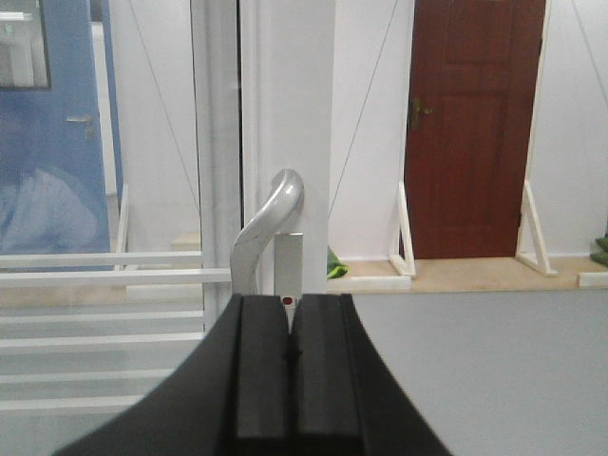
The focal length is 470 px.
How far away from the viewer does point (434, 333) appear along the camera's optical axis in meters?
2.29

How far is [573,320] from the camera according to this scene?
96.37 inches

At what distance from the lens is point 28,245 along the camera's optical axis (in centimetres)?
47.9

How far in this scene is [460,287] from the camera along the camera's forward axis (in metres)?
2.82

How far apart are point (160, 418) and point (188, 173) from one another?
0.40m

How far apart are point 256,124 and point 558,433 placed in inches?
69.01

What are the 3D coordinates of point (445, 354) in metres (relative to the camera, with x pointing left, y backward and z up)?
(-0.669, -2.111, -0.660)

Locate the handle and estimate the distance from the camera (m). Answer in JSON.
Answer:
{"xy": [268, 216], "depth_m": 0.391}

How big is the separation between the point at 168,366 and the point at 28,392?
151 mm

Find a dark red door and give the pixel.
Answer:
[469, 123]

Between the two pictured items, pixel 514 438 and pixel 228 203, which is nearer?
pixel 228 203

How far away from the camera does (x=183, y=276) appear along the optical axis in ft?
1.47

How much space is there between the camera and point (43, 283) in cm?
44.0

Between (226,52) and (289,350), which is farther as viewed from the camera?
(226,52)

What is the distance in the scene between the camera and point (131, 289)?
467mm

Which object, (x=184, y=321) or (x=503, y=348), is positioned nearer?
(x=184, y=321)

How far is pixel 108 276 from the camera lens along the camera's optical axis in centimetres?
44.6

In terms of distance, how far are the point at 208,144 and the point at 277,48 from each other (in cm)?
10.7

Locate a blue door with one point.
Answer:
[57, 114]

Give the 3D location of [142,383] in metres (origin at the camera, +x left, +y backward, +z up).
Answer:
(0.156, -0.486, -0.181)
